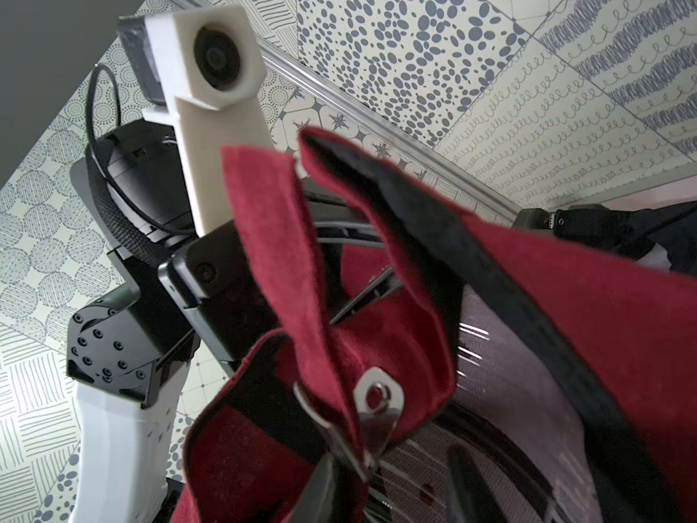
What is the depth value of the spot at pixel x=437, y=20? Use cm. 49.1
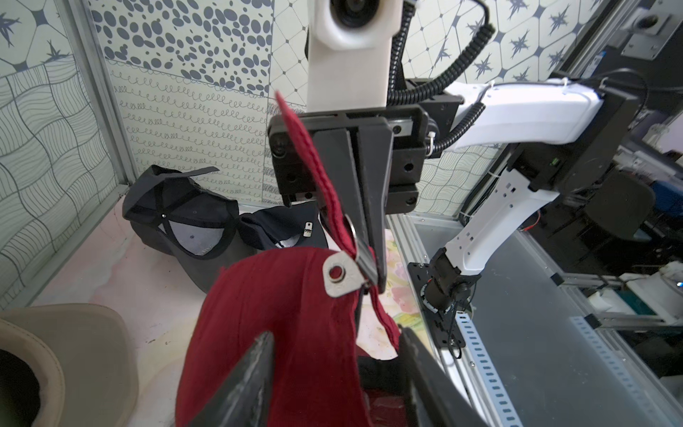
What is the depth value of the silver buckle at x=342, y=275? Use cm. 9.5
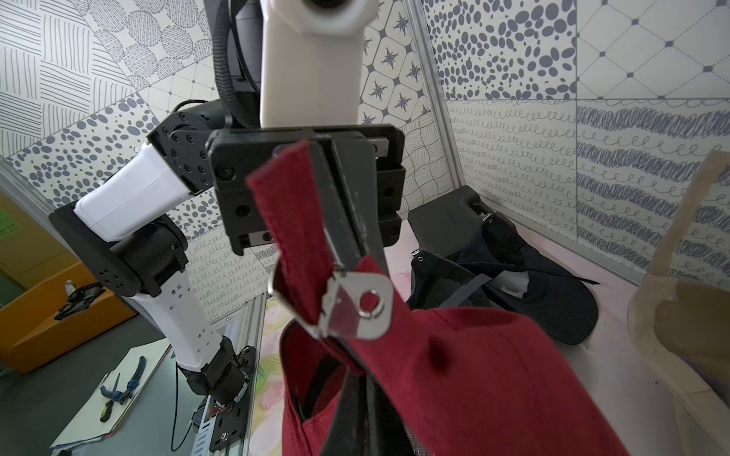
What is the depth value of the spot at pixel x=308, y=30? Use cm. 9.1
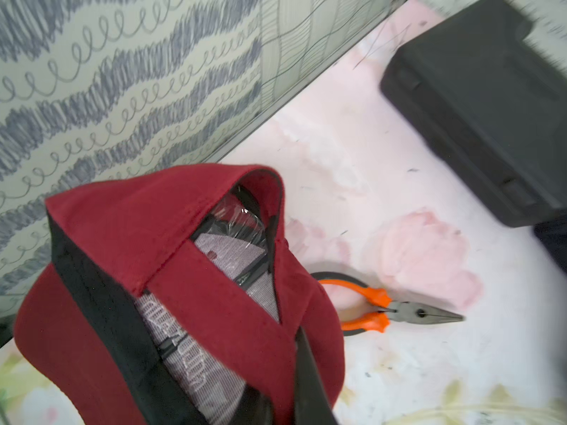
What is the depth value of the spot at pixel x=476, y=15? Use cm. 30.5
